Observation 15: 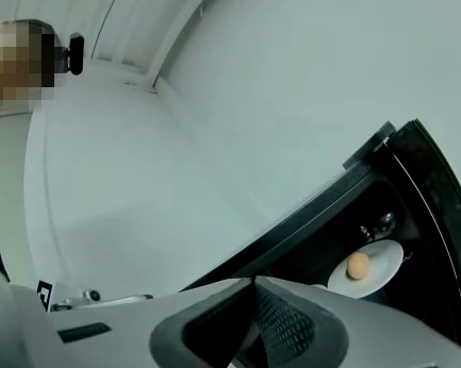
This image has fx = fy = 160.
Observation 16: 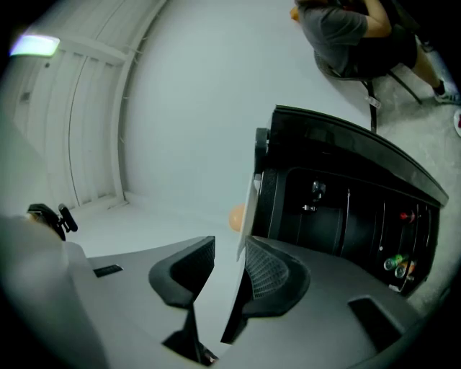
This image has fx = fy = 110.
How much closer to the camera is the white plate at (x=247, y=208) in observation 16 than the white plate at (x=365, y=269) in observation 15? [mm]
64 mm
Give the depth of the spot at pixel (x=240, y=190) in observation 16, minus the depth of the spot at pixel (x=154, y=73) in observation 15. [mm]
-576 mm
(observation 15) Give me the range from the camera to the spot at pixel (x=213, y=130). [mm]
approx. 1079 mm
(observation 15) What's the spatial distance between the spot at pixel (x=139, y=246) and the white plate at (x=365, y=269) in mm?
approx. 705 mm
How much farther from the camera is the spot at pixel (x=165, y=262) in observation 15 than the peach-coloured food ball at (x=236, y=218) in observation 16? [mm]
417 mm
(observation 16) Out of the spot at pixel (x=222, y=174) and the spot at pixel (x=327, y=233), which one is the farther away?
the spot at pixel (x=222, y=174)
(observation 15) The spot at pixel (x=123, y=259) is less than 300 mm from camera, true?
no
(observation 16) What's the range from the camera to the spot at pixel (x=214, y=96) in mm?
approx. 643 mm
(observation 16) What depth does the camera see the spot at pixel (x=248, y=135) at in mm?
approx. 668 mm
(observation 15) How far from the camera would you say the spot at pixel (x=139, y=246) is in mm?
approx. 569 mm
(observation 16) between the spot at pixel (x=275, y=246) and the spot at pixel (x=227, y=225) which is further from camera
the spot at pixel (x=227, y=225)
